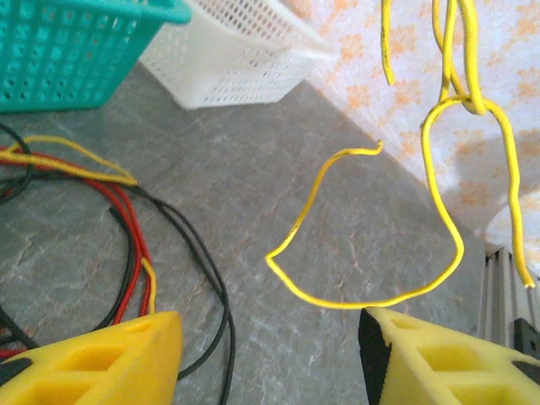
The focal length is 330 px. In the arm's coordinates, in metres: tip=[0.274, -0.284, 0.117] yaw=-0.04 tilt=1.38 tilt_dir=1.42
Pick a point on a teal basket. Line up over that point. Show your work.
Teal basket: at (68, 51)
Going straight down, the gripper lands: below the image
Gap right in the image: about -0.127 m
Gap up in the image: about 0.170 m
Image right, in the arm's axes = (cos(yaw), sin(yaw)) = (cos(-0.04), sin(-0.04)) = (0.999, -0.040)
Image up, in the arm's axes = (-sin(yaw), cos(yaw)) = (0.040, 0.999)
Move = gap right * image right + gap up * image up = -0.127 * (0.999, -0.040) + 0.170 * (0.040, 0.999) = (-0.120, 0.175) m
Target = tip + move = (0.274, -0.284) + (-0.120, 0.175) = (0.154, -0.109) m
Distance to move = sqrt((-0.120)^2 + 0.175^2) = 0.212 m
Lined up before moving (within 0.02 m)? 0.212 >= 0.02, so no
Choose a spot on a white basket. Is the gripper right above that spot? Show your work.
White basket: at (245, 51)
Going straight down, the gripper lands: below the image
Gap right in the image: about -0.024 m
Gap up in the image: about 0.261 m
Image right, in the arm's axes = (cos(yaw), sin(yaw)) = (cos(-0.04), sin(-0.04)) = (0.999, -0.040)
Image up, in the arm's axes = (-sin(yaw), cos(yaw)) = (0.040, 0.999)
Move = gap right * image right + gap up * image up = -0.024 * (0.999, -0.040) + 0.261 * (0.040, 0.999) = (-0.014, 0.262) m
Target = tip + move = (0.274, -0.284) + (-0.014, 0.262) = (0.260, -0.022) m
Distance to move = sqrt((-0.014)^2 + 0.262^2) = 0.262 m
Lined up (within 0.02 m)? 0.262 >= 0.02, so no
